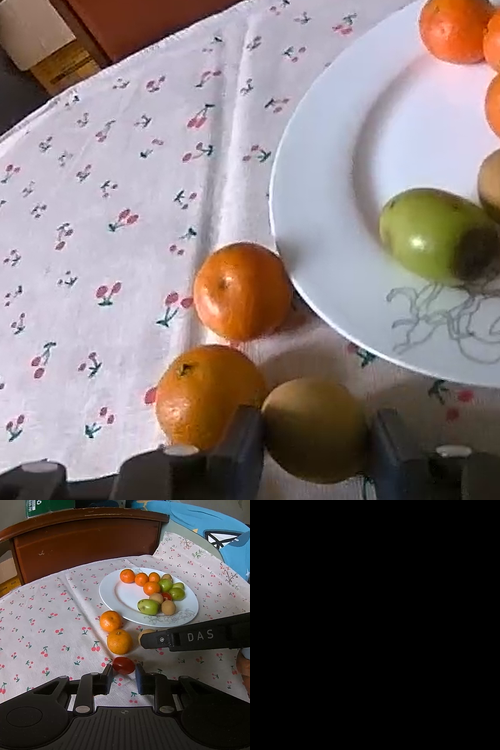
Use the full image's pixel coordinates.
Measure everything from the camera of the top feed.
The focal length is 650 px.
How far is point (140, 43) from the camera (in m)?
0.396
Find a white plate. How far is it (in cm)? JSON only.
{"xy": [340, 174], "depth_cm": 23.3}
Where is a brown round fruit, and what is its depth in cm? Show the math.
Position in the image: (315, 430)
Opposite edges: (308, 377), (325, 483)
Size in the image = sqrt((325 - 308)^2 + (483 - 377)^2) = 107 px
True size ≈ 2.3 cm
Depth = focal length * true size / size in the image = 650 * 2.3 / 107 = 14.0 cm
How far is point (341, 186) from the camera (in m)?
0.228
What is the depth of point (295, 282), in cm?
20.3
